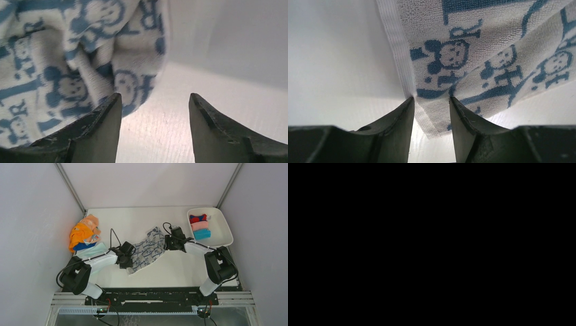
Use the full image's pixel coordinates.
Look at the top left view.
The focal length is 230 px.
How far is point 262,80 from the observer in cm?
15.6

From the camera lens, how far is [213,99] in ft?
0.563

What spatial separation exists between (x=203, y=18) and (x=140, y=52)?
0.052m

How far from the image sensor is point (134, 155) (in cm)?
21.0

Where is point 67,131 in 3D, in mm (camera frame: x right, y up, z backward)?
(-28, -19, -88)

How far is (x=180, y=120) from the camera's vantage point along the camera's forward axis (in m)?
0.185

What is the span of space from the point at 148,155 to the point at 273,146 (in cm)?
15.1

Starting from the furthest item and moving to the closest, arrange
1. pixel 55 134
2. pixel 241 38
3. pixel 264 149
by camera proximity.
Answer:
pixel 241 38 > pixel 55 134 > pixel 264 149

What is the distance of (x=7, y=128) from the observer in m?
0.238

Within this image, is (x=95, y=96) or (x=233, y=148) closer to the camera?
(x=233, y=148)

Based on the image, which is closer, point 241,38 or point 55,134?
point 55,134

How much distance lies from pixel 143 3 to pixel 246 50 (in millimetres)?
79

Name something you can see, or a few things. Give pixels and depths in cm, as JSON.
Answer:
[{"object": "towel", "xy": [36, 39], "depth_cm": 18.9}]

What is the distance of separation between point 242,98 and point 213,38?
0.161 feet

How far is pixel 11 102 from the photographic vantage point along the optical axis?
224mm

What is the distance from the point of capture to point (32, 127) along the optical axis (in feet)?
0.733

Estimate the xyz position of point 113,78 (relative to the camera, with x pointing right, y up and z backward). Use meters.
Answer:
(-0.024, 0.003, -0.183)

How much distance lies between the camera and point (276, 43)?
0.479ft
